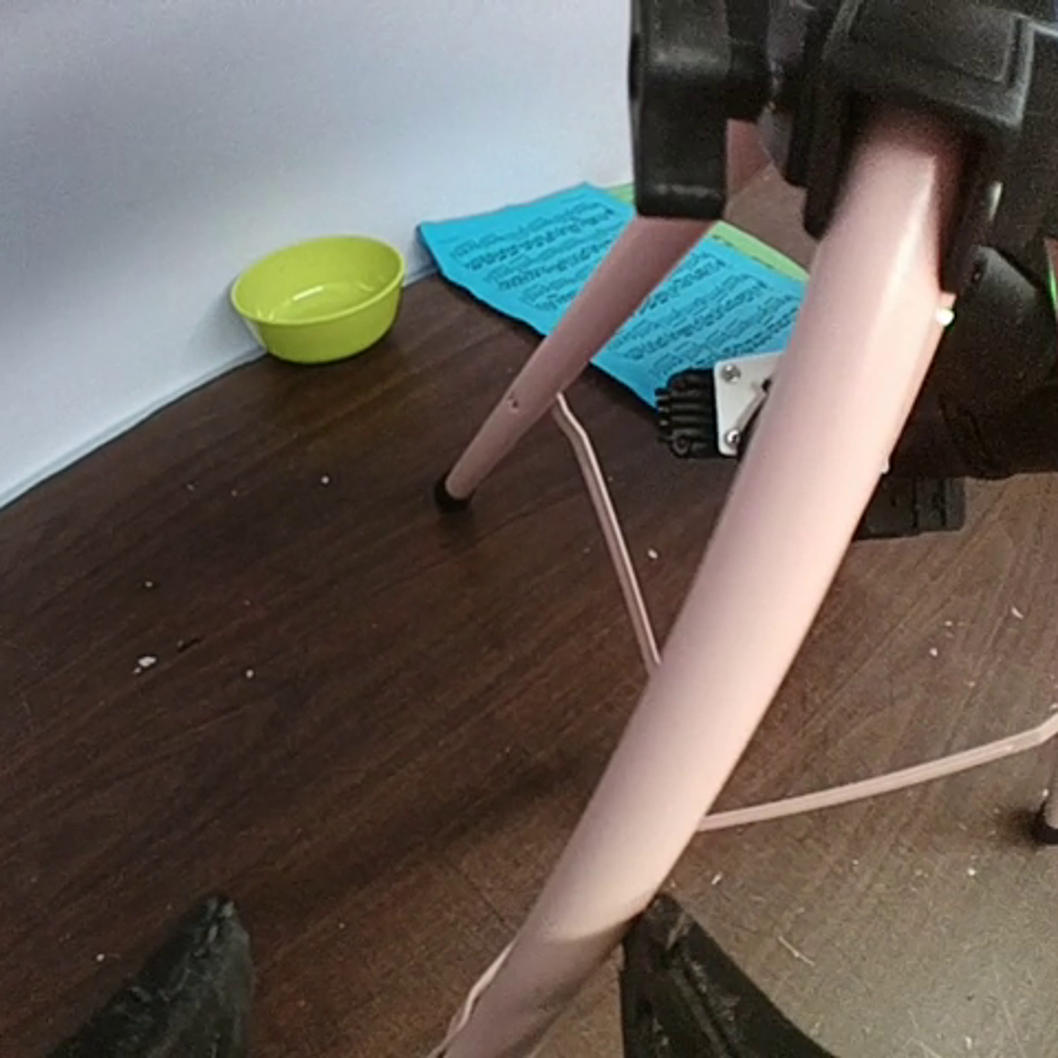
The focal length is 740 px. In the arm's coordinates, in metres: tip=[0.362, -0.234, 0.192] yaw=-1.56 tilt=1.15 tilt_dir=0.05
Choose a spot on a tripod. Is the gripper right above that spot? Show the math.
Tripod: at (944, 131)
Going straight down, the gripper lands at: (482, 1032)
Offset right in the image ≈ 0.053 m
Offset up in the image ≈ 0.036 m
Image right, in the arm's axes = (cos(yaw), sin(yaw)) = (cos(-1.56), sin(-1.56)) = (0.011, -1.000)
Image up, in the arm's axes = (-sin(yaw), cos(yaw)) = (1.000, 0.011)
Move = offset right * image right + offset up * image up = 0.053 * (0.011, -1.000) + 0.036 * (1.000, 0.011) = (0.037, -0.053) m
Goal = tip + move = (0.362, -0.234) + (0.037, -0.053) = (0.399, -0.287) m
Distance to move = sqrt(0.037^2 + (-0.053)^2) = 0.065 m
Lined up (within 0.02 m)? 0.065 >= 0.02, so no
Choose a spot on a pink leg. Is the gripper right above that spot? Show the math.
Pink leg: at (865, 331)
Going straight down, the gripper lands at: (482, 1032)
Offset right in the image ≈ 0.046 m
Offset up in the image ≈ 0.031 m
Image right, in the arm's axes = (cos(yaw), sin(yaw)) = (cos(-1.56), sin(-1.56)) = (0.011, -1.000)
Image up, in the arm's axes = (-sin(yaw), cos(yaw)) = (1.000, 0.011)
Move = offset right * image right + offset up * image up = 0.046 * (0.011, -1.000) + 0.031 * (1.000, 0.011) = (0.032, -0.046) m
Goal = tip + move = (0.362, -0.234) + (0.032, -0.046) = (0.394, -0.280) m
Distance to move = sqrt(0.032^2 + (-0.046)^2) = 0.056 m
Lined up (within 0.02 m)? 0.056 >= 0.02, so no
